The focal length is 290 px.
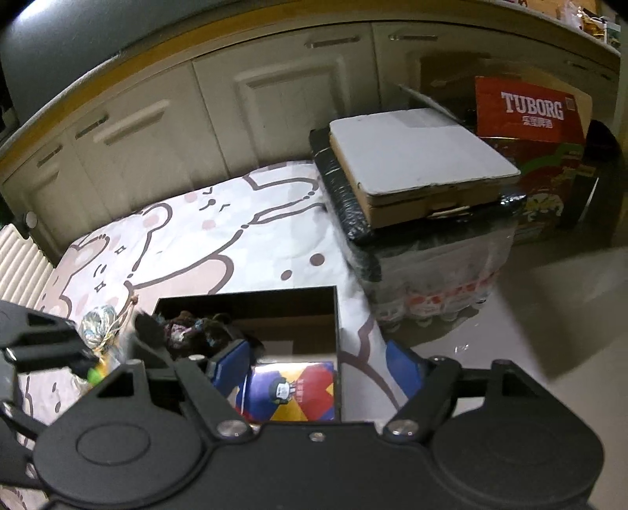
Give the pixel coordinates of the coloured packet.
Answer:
(290, 392)

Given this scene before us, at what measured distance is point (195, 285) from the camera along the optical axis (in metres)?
0.394

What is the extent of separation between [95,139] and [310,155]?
510mm

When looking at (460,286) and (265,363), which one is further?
(460,286)

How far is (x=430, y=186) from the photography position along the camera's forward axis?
26.6 cm

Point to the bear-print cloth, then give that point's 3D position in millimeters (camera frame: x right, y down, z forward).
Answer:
(196, 235), at (-219, -63, 478)

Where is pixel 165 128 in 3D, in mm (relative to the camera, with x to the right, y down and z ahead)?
(-327, -302, 499)

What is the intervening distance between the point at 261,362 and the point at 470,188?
28.7cm

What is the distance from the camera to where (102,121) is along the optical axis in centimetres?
43.8

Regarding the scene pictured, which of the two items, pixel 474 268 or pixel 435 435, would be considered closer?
pixel 435 435

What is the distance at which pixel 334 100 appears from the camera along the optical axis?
20.39 inches

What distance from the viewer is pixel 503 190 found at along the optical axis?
0.908ft

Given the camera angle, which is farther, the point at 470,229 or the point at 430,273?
the point at 430,273

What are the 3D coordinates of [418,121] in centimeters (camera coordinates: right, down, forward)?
(14.9, -22.9, 38.7)

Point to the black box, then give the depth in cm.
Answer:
(251, 302), 28.9 cm

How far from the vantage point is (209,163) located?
1.894ft

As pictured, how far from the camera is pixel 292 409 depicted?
0.242 meters

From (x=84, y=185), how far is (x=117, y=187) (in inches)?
4.08

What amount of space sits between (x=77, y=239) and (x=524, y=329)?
108.2 centimetres

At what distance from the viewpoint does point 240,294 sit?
279mm
